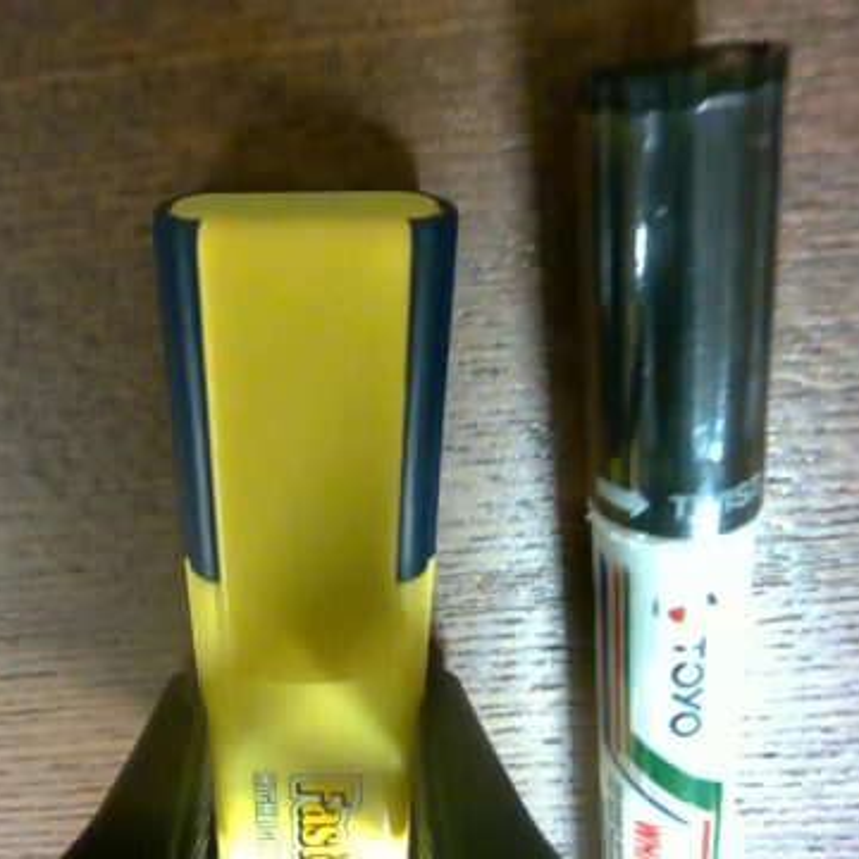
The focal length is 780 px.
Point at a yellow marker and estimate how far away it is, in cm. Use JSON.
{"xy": [306, 275], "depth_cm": 6.0}
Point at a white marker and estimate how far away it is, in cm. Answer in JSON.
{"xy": [683, 108], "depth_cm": 5.7}
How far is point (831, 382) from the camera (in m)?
0.078
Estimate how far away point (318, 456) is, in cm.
6.7
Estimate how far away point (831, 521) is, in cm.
8.6
